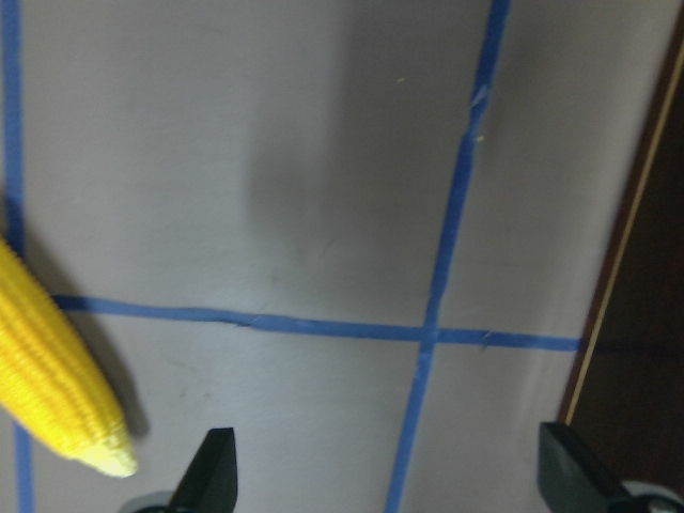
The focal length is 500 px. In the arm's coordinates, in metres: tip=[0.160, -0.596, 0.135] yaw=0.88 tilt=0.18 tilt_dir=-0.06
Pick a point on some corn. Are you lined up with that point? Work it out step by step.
Corn: at (56, 390)
Spot straight below the gripper: (341, 293)
Error right in the image ≈ -0.152 m
Error up in the image ≈ -0.031 m
Image right, in the arm's axes = (cos(yaw), sin(yaw)) = (cos(0.88), sin(0.88)) = (0.637, 0.771)
Image up, in the arm's axes = (-sin(yaw), cos(yaw)) = (-0.771, 0.637)
Move = error right × image right + error up × image up = -0.152 × (0.637, 0.771) + (-0.031) × (-0.771, 0.637) = (-0.073, -0.137) m
Target = tip + move = (0.160, -0.596) + (-0.073, -0.137) = (0.087, -0.733) m
Distance to move = √((-0.073)² + (-0.137)²) = 0.155 m
Lined up (within 0.02 m)? 0.155 ≥ 0.02, so no
